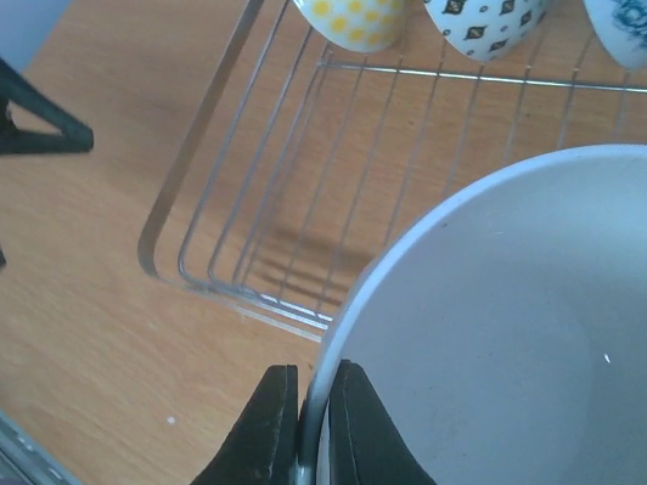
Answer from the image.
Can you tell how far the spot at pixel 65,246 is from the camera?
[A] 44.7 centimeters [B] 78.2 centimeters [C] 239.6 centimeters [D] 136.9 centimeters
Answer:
[A]
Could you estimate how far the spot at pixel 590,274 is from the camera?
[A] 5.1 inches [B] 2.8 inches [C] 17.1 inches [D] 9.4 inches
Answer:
[A]
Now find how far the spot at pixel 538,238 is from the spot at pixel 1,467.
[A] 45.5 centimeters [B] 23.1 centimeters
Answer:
[A]
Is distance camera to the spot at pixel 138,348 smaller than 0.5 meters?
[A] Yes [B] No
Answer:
[A]
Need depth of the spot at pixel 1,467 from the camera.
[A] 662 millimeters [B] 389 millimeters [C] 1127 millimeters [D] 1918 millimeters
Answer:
[B]
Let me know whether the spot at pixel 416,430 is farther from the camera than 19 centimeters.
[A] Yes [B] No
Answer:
[B]
